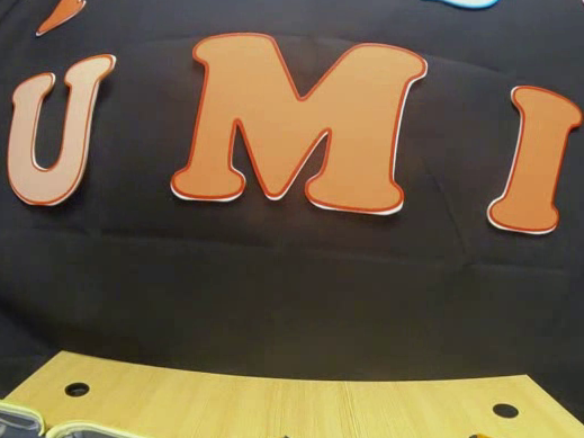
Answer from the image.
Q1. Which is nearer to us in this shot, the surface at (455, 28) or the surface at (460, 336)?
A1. surface at (455, 28)

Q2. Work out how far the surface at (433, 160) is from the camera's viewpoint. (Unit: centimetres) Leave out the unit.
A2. 53.4

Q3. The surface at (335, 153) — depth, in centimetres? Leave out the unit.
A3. 53.4

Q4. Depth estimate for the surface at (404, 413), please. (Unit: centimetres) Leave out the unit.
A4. 51.4

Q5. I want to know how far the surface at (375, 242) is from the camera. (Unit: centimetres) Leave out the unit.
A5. 56.3

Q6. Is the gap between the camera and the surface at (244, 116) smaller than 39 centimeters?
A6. Nope.

